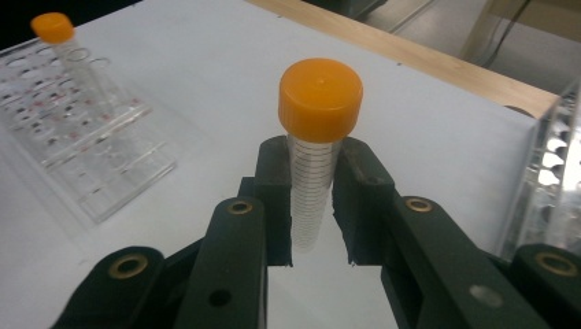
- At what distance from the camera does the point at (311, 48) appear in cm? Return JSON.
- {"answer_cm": 40.4}
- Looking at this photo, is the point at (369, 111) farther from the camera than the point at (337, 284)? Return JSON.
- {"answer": true}
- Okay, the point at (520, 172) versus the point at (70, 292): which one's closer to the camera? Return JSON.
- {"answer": "point at (70, 292)"}
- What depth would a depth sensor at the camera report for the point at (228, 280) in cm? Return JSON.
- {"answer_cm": 5.2}
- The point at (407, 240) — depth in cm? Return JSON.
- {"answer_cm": 6.5}
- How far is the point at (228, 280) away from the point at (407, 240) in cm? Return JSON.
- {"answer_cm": 3.9}
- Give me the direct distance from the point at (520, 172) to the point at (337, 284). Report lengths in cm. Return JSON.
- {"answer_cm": 21.0}
